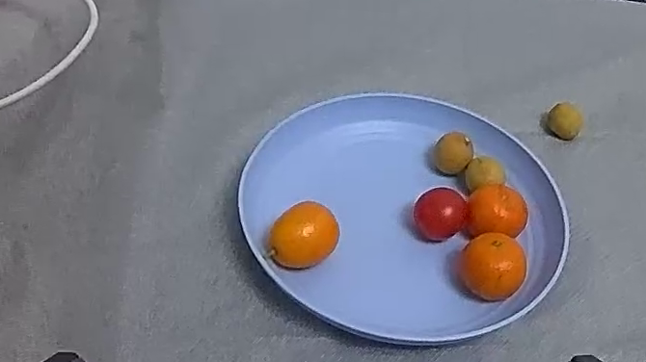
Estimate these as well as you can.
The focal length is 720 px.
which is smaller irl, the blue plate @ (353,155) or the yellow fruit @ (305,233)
yellow fruit

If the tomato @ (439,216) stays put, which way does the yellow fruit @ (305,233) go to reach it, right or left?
right

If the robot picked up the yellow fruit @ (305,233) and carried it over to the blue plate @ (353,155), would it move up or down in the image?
up

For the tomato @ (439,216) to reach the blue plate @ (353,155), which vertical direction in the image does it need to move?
up

